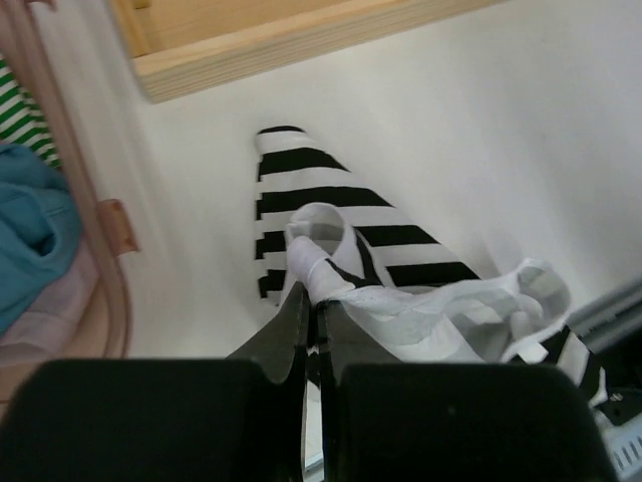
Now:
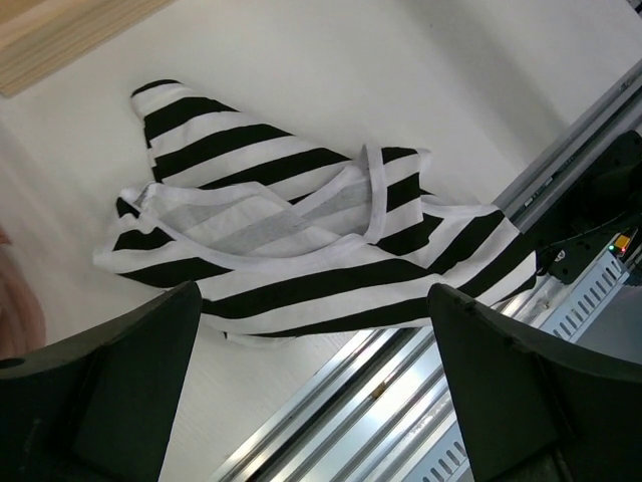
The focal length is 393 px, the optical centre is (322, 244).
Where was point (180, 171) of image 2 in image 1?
[282, 210]
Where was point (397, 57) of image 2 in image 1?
[503, 159]
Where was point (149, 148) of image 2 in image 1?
[259, 181]
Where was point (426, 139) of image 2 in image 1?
[512, 242]
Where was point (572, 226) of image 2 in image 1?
[634, 367]
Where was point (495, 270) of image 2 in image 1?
hidden
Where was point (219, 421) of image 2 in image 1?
hidden
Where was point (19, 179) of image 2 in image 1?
[140, 178]
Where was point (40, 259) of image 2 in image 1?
[135, 255]
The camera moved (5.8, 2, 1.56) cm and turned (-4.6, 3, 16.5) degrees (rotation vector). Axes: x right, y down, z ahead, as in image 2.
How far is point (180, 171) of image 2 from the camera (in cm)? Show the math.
Match in image 1: (282, 210)
Lens distortion: small
Without the rotation = (282, 210) rotated by (4.6, -3, -16.5) degrees = (248, 194)
Shift in x = 248 - 180 = 68 px
Pixels from centre = 248 - 322 = -74 px
Depth = (focal length * move right - pixels from centre * move ahead) / shift = (393 * 5.8 - (-74) * 1.56) / 68 = (2279.4 - (-115.44)) / 68 = 2394.84 / 68 = 35.2 cm
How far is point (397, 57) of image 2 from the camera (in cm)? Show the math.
Match in image 1: (503, 159)
Lens distortion: small
Without the rotation = (503, 159) rotated by (4.6, -3, -16.5) degrees = (447, 82)
Shift in x = 447 - 397 = 50 px
Pixels from centre = 447 - 322 = 125 px
Depth = (focal length * move right - pixels from centre * move ahead) / shift = (393 * 5.8 - 125 * 1.56) / 50 = (2279.4 - 195) / 50 = 2084.4 / 50 = 41.7 cm
